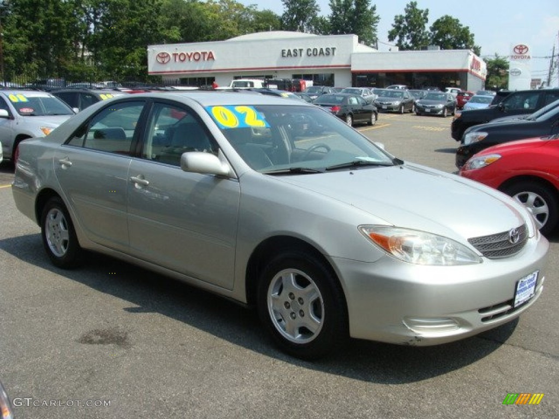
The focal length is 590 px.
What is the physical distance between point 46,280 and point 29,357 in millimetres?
1646

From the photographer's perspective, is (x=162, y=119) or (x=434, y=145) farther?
(x=434, y=145)

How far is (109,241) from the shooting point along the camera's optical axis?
4.98m

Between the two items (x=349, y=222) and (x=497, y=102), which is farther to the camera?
(x=497, y=102)

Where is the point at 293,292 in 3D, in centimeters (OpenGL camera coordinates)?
(9, -52, -368)

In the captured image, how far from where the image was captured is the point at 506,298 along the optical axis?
3.53 m

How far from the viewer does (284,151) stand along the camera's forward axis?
439 centimetres

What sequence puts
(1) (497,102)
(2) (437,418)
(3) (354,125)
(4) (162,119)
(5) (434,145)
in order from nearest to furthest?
(2) (437,418) → (4) (162,119) → (1) (497,102) → (5) (434,145) → (3) (354,125)

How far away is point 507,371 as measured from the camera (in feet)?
11.8

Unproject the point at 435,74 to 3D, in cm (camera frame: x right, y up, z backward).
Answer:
(1433, 1242, -5416)

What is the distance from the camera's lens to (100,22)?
6388 centimetres

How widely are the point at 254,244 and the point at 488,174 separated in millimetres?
4040

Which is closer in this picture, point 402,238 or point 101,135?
point 402,238

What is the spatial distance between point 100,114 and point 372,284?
3.22 metres

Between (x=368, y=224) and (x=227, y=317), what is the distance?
1590mm

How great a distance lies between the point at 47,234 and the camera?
570cm

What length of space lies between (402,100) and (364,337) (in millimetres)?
34051

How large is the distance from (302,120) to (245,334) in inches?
69.9

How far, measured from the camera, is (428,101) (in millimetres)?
34656

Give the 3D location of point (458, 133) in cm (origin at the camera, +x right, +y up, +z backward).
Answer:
(479, 204, -1579)

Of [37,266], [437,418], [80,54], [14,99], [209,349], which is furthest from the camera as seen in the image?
[80,54]

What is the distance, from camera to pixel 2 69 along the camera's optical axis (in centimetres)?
3922

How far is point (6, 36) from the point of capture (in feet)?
176
